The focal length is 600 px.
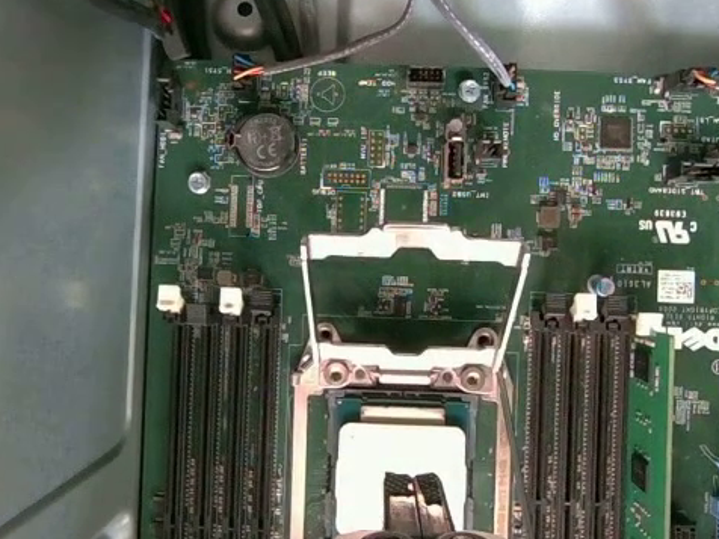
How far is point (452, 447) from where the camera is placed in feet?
0.656

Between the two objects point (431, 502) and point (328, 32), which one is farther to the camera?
point (328, 32)

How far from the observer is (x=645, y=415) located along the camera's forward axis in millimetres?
186

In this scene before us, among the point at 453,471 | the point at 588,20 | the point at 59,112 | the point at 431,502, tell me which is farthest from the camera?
the point at 588,20

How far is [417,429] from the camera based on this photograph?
20.0 cm

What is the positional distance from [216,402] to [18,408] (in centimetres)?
7.3

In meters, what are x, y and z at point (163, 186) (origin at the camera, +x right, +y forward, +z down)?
(-0.069, 0.213, -0.030)

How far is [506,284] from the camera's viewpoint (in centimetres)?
20.7

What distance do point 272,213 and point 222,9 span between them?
84 mm

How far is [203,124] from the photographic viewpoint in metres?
0.213

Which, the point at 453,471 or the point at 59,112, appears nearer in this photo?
the point at 59,112

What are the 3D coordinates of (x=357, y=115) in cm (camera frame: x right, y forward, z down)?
(-0.1, 21.0, -5.5)

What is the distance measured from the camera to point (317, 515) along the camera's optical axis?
0.210 m

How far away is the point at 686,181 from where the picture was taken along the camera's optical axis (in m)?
0.200

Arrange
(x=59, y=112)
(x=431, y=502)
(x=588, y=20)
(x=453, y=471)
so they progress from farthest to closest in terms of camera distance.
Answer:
(x=588, y=20), (x=453, y=471), (x=59, y=112), (x=431, y=502)

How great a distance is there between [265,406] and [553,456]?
10.1 centimetres

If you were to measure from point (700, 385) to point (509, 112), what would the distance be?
0.116 m

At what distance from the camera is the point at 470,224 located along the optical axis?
0.682ft

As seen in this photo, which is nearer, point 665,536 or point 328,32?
point 665,536

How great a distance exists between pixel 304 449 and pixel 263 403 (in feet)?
0.070

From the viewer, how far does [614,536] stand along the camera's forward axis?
202mm

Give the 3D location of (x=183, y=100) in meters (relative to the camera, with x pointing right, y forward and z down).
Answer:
(-0.063, 0.213, -0.061)

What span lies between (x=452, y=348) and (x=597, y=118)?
0.314 feet
